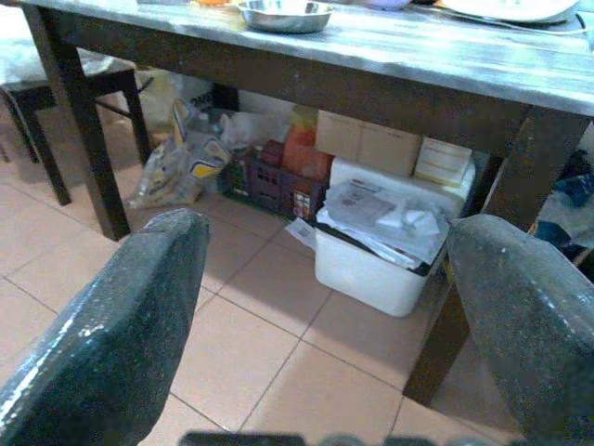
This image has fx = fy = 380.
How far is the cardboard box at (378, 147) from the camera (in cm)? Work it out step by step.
Physical size ≈ 28.0 cm
Endpoints: (317, 131), (416, 157)
Size in the image = √((416 - 317)² + (157 - 131)²) = 102 px
Depth = focal length × physical size / size in the image = 380 × 28.0 / 102 = 104.3 cm
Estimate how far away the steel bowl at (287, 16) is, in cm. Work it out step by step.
Physical size ≈ 12.8 cm
Endpoints: (243, 16), (329, 16)
Size in the image = 329 - 243 = 86 px
Depth = focal length × physical size / size in the image = 380 × 12.8 / 86 = 56.6 cm
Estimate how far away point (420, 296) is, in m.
1.036
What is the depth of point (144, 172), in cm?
132.3
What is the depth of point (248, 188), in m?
1.327
